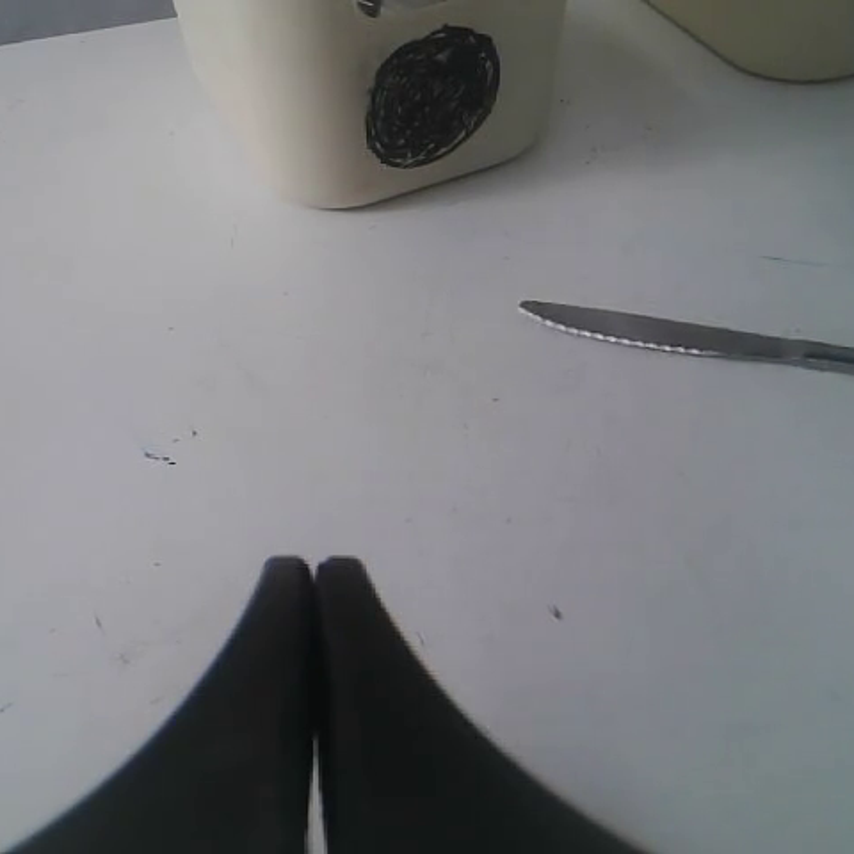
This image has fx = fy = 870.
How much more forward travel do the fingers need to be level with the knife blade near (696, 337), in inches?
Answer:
8.5 inches.
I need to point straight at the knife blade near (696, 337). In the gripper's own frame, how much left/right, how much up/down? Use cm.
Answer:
The gripper should go 14.6 centimetres to the right and 2.6 centimetres down.
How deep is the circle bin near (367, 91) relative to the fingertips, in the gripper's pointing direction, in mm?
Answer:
About 288 millimetres along the axis.
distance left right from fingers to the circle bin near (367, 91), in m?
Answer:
Should be 0.026 metres to the right.
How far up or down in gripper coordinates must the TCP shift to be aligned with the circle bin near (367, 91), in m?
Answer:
For the arm to point straight at the circle bin near (367, 91), its up/down shift in the end effector's frame is 0.059 metres up.
